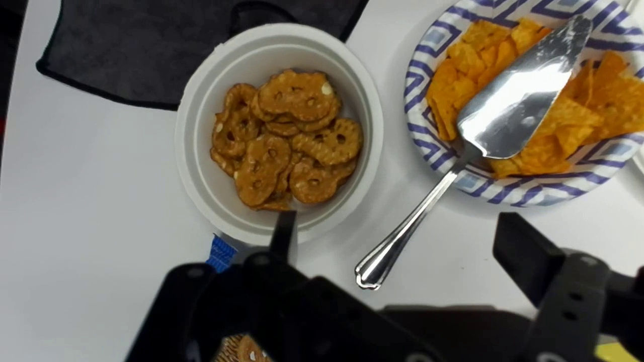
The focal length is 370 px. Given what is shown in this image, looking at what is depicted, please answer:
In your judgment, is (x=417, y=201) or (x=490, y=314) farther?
(x=417, y=201)

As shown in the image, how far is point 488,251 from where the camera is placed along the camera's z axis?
0.271 meters

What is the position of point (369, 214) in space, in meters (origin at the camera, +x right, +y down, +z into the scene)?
(0.036, 0.026, 0.294)

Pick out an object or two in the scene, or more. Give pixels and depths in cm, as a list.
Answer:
- silver spatula (495, 125): 24.7 cm

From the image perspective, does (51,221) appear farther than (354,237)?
Yes

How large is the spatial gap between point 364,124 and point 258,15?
0.153m

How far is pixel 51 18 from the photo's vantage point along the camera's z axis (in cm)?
38.7

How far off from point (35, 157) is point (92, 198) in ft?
0.279

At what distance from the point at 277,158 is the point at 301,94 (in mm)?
51

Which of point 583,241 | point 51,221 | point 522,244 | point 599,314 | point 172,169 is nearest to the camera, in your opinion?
point 599,314

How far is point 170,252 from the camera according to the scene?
33.7cm

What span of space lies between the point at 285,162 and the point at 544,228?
19.3 centimetres

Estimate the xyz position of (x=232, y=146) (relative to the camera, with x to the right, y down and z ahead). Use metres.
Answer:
(-0.073, -0.029, 0.293)

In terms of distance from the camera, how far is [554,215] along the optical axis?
26.3cm

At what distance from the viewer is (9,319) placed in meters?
0.379

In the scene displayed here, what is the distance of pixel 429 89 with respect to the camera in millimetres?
262

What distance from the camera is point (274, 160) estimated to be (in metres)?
0.282

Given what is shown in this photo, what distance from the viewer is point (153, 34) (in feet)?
1.156
